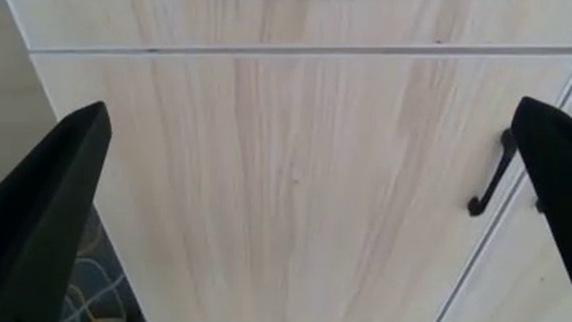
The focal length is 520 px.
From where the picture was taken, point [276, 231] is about 0.64 metres away.
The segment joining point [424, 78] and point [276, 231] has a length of 0.28 metres.
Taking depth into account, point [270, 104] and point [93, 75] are 0.15 metres apart.
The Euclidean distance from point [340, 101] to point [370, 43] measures 0.07 metres.
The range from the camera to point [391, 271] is 0.74 metres.
